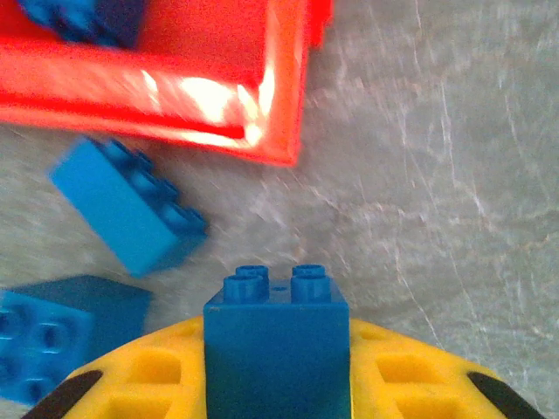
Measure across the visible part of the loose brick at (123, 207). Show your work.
True size ≈ 2.7 cm
Endpoints: (96, 232), (157, 177)
Size in pixels = √((157 − 96)² + (232 − 177)²) = 82 px
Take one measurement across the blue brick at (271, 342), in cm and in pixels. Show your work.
True size ≈ 3.1 cm
Endpoints: (204, 343), (348, 341)
Size in pixels = √((348 − 204)² + (343 − 341)²) = 144 px
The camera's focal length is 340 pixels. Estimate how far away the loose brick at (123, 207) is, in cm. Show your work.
Depth = focal length × true size / size in pixels = 340 × 2.7 / 82 = 11.2 cm
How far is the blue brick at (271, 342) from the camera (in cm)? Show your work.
Depth = focal length × true size / size in pixels = 340 × 3.1 / 144 = 7.3 cm
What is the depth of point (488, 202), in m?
0.13
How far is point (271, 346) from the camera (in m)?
0.07
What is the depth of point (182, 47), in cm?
14.4
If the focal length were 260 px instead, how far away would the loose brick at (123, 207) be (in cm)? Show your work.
Depth = focal length × true size / size in pixels = 260 × 2.7 / 82 = 8.6 cm
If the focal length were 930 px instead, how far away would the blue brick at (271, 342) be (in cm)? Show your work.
Depth = focal length × true size / size in pixels = 930 × 3.1 / 144 = 20.0 cm
